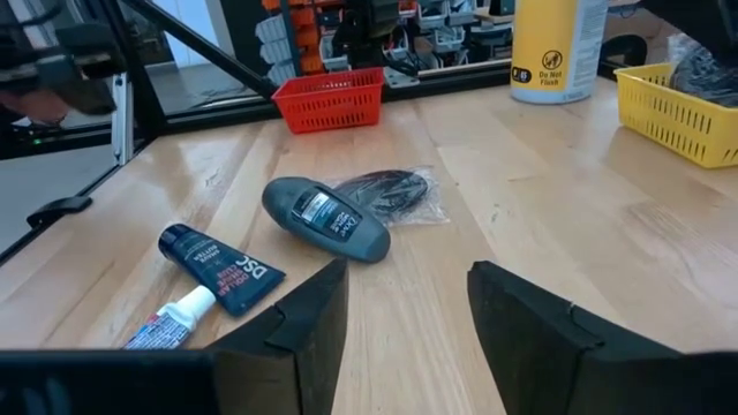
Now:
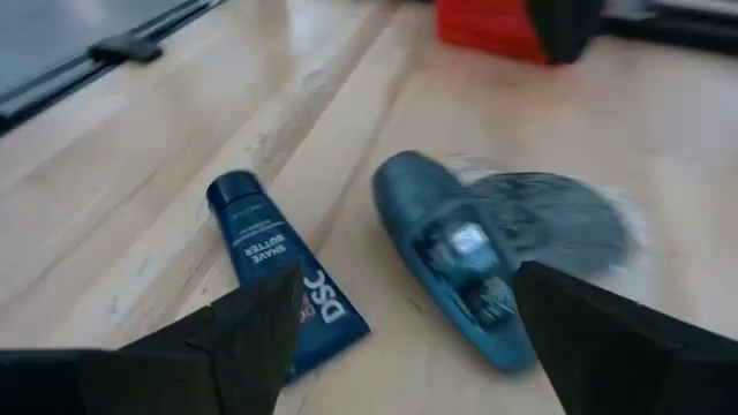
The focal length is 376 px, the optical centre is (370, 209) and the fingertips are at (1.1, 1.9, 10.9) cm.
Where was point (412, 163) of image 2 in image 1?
[282, 182]
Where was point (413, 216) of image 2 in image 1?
[286, 202]
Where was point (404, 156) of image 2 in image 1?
[276, 181]
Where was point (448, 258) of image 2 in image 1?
[312, 213]
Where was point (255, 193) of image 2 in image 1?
[191, 231]
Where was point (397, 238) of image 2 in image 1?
[283, 221]
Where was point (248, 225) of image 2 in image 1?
[191, 245]
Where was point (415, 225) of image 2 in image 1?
[289, 206]
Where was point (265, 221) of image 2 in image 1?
[202, 241]
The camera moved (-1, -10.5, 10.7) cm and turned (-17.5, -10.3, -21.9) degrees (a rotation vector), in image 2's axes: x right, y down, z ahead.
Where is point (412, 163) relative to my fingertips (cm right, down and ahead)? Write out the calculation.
Match in image 1: (282, 182)
Lens distortion: small
Without the rotation = (282, 182) rotated by (17.5, 10.3, 21.9) degrees = (386, 44)
Shift in y = 44 - 163 = -119 px
Pixels from centre = 44 - 209 = -165 px
Depth = (focal length * move down - pixels from centre * move ahead) / shift = (376 * (-10.5) - (-165) * 10.7) / (-119) = (-3948 - (-1765.5)) / (-119) = -2182.5 / (-119) = 18.3 cm
Right of the camera = (x - centre x) * depth / focal length = (412 - 370) * 18.3 / 376 = 2.0 cm
Down from the camera = (y - centre y) * depth / focal length = (163 - 209) * 18.3 / 376 = -2.2 cm
Offset = (right, down, depth) - fingertips = (2.0, -2.2, 18.3) - (1.1, 1.9, 10.9) = (0.9, -4.1, 7.4) cm
Between the fingers? no
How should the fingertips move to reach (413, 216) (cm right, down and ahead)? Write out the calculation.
Match in image 1: (286, 202)
Lens distortion: small
Without the rotation = (286, 202) rotated by (17.5, 10.3, 21.9) degrees = (382, 67)
Shift in y = 67 - 216 = -149 px
Pixels from centre = 67 - 209 = -142 px
Depth = (focal length * move down - pixels from centre * move ahead) / shift = (376 * (-10.5) - (-142) * 10.7) / (-149) = (-3948 - (-1519.4)) / (-149) = -2428.6 / (-149) = 16.3 cm
Right of the camera = (x - centre x) * depth / focal length = (413 - 370) * 16.3 / 376 = 1.9 cm
Down from the camera = (y - centre y) * depth / focal length = (216 - 209) * 16.3 / 376 = 0.3 cm
Offset = (right, down, depth) - fingertips = (1.9, 0.3, 16.3) - (1.1, 1.9, 10.9) = (0.8, -1.6, 5.4) cm
Between the fingers? no
